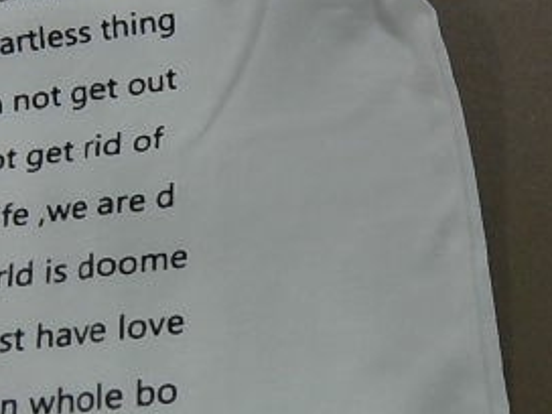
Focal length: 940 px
<question>Of the two, point 100,80 and point 471,321, which is closest to the camera? Tell me briefly.</question>
<answer>That's point 471,321.</answer>
<question>Need depth of point 232,126 from the camera. [m] Tell me briefly.</question>
<answer>Around 0.335 metres.</answer>
<question>Which one's further back, point 514,277 or point 23,118? Tell me briefly.</question>
<answer>Point 23,118 is further.</answer>
